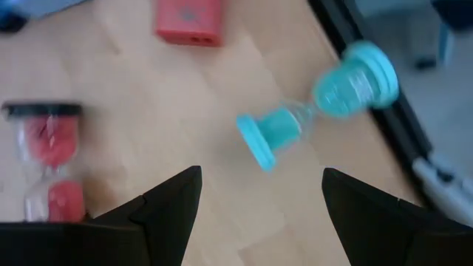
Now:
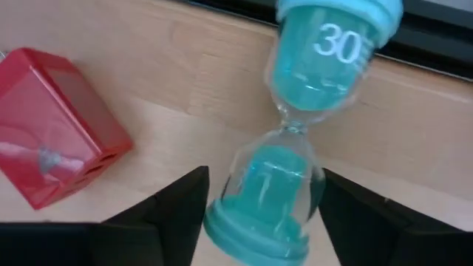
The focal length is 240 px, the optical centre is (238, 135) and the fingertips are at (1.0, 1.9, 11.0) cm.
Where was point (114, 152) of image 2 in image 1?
[213, 40]
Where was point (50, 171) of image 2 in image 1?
[181, 20]
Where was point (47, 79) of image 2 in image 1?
out of view
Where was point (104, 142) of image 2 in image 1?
[216, 31]
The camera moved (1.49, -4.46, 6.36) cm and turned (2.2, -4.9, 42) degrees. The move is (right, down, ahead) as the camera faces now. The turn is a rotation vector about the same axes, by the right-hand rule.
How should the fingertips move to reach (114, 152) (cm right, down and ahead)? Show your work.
Match in image 1: (213, 40)
Lens distortion: small
With the camera's turn undone = (213, 40) rotated by (-2.2, 4.9, -42) degrees = (180, 84)
Disparity in y = 84 − 152 = -68 px
Pixels from centre = 84 − 135 = -51 px
Depth = (focal length × move down − pixels from centre × move ahead) ÷ disparity = (240 × (-4.46) − (-51) × 6.36) ÷ (-68) = (-1070.4 − (-324.36)) ÷ (-68) = -746.04 ÷ (-68) = 11.0 cm
Right of the camera = (x − centre x) × depth ÷ focal length = (114 − 238) × 11.0 ÷ 240 = -5.7 cm
Down from the camera = (y − centre y) × depth ÷ focal length = (152 − 135) × 11.0 ÷ 240 = 0.8 cm
From the fingertips = (right, down, depth) − fingertips = (-5.7, 0.8, 11.0) − (1.0, 1.9, 11.0) = (-6.7, -1.1, 0.0) cm
Is that point where the fingertips would close? no
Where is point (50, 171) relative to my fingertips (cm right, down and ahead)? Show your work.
Match in image 1: (181, 20)
Lens distortion: small
With the camera's turn undone = (181, 20) rotated by (-2.2, 4.9, -42) degrees = (145, 91)
Disparity in x = 145 − 50 = 95 px
Pixels from centre = 145 − 238 = -93 px
Depth = (focal length × move right − pixels from centre × move ahead) ÷ disparity = (240 × 1.49 − (-93) × 6.36) ÷ 95 = (357.6 − (-591.48)) ÷ 95 = 949.08 ÷ 95 = 10.0 cm
Right of the camera = (x − centre x) × depth ÷ focal length = (50 − 238) × 10.0 ÷ 240 = -7.8 cm
Down from the camera = (y − centre y) × depth ÷ focal length = (171 − 135) × 10.0 ÷ 240 = 1.5 cm
From the fingertips = (right, down, depth) − fingertips = (-7.8, 1.5, 10.0) − (1.0, 1.9, 11.0) = (-8.8, -0.4, -1.0) cm
Is that point where the fingertips would close? no
